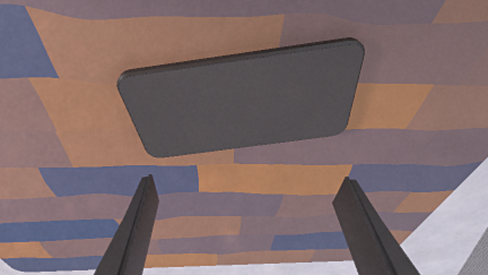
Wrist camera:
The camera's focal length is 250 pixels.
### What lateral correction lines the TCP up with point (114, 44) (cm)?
left: 7.5 cm

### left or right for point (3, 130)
left

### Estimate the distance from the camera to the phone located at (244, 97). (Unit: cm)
approx. 17.1 cm

